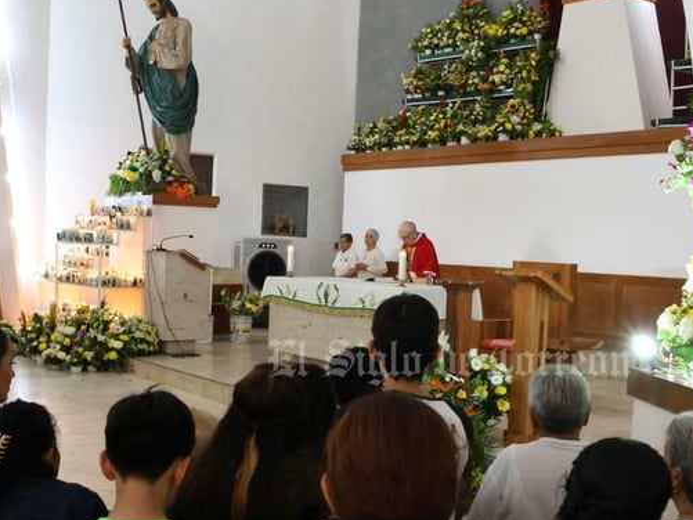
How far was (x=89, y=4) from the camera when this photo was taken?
12.0m

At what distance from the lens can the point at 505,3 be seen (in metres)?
12.5

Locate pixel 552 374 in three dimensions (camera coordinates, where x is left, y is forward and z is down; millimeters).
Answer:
(-592, 2653, 328)

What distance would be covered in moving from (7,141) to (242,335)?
3889mm

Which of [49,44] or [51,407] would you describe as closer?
[51,407]

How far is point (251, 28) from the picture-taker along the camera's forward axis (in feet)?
43.2

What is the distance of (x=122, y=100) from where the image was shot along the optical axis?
1219 centimetres

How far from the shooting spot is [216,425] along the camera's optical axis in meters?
2.46

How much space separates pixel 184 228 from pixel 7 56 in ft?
11.4

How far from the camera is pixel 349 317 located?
8237 millimetres

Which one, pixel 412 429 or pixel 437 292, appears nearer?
pixel 412 429

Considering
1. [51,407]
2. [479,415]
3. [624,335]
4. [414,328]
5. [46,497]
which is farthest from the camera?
[624,335]

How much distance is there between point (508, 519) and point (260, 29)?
1165 cm

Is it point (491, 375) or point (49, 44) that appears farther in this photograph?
point (49, 44)

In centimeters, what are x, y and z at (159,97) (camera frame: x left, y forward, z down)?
(214, 1071, -187)

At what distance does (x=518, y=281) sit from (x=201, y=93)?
7.62m

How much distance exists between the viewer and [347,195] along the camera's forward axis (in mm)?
13522

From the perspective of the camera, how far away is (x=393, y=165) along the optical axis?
12.8 meters

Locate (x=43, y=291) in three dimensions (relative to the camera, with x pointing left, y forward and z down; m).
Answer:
(3.71, 11.40, 0.38)

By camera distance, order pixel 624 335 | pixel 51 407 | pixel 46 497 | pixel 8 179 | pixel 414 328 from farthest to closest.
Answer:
pixel 8 179 → pixel 624 335 → pixel 51 407 → pixel 414 328 → pixel 46 497

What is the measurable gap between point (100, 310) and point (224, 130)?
161 inches

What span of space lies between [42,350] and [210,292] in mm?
1852

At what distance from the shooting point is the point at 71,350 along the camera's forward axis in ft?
31.1
